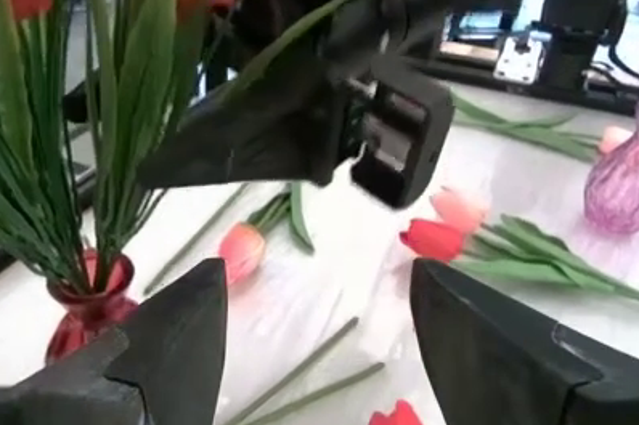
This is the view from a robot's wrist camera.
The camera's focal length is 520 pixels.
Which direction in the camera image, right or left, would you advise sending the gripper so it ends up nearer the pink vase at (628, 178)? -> right
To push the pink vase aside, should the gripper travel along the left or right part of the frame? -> right
